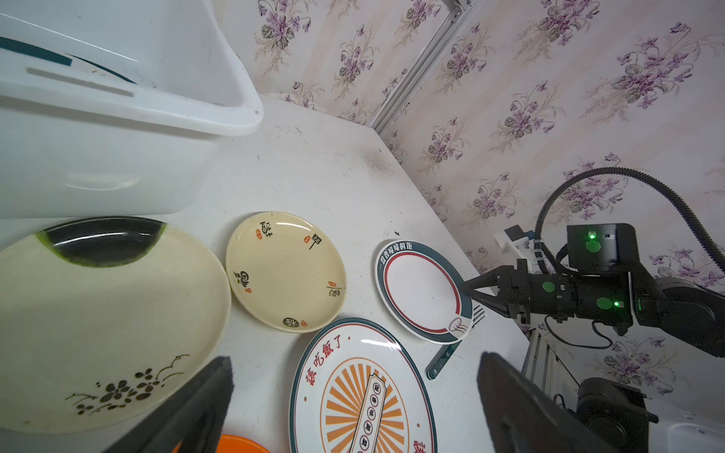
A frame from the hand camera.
### Quick one: lateral offset from the jaws to the bigger cream plate at pixel (x=117, y=298)?
A. left by 19cm B. right by 19cm
A.

### Move the end effector until it points at the big white plastic bin at pixel (x=109, y=145) — how far in each direction, sideways and vertical?
A. right by 17cm / up by 5cm B. left by 17cm / up by 5cm C. left by 17cm / down by 5cm D. right by 17cm / down by 5cm
B.

### How far must the jaws travel forward to reach the level of the smaller cream plate at pixel (x=285, y=269)?
A. 40cm B. 20cm C. 162cm D. 80cm
B.

### What is the depth gap between the gripper fingertips and the bigger cream plate at pixel (x=117, y=298), along the approach direction only?
A. 24cm B. 15cm C. 10cm
C.

### How far left or right of the fingertips is the smaller cream plate at pixel (x=285, y=269)?
A. right by 9cm B. left by 9cm
B.

### Approach-axis distance from fingertips to the big white plastic bin at pixel (x=109, y=145), please.
A. 7cm B. 19cm C. 5cm D. 12cm
D.

